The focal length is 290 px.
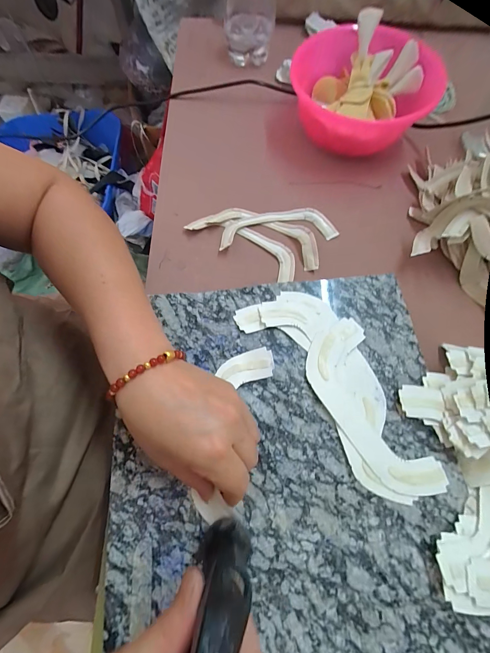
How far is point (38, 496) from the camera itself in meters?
0.25

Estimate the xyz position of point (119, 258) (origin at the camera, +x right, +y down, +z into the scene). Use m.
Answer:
(-0.111, -0.060, 0.259)

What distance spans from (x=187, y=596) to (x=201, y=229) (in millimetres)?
353

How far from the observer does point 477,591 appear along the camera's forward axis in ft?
0.69

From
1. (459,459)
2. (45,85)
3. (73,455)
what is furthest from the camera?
(45,85)

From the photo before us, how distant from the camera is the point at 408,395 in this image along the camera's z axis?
0.27 m

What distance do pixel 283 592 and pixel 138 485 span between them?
142mm

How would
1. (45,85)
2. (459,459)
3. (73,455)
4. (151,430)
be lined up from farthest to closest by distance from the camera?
(45,85)
(73,455)
(459,459)
(151,430)

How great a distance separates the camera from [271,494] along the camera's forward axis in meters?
0.25

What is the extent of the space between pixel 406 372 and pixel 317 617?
214mm

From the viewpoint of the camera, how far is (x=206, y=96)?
475 mm

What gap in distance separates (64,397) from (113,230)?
0.17 m

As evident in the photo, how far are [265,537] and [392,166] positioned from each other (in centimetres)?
47.7

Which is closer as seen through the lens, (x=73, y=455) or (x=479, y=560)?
(x=479, y=560)

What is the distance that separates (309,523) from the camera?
23.9 cm

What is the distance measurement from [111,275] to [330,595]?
1.008 feet

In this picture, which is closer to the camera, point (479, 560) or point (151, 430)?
point (151, 430)

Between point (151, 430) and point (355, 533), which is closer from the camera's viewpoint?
point (151, 430)

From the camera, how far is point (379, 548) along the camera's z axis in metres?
0.23

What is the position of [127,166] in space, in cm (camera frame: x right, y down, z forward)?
(-50.5, -68.8, 125.7)

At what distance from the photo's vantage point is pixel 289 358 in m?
0.29

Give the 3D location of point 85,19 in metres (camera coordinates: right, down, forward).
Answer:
(-0.794, -1.525, 1.463)

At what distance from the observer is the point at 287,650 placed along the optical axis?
21.0cm
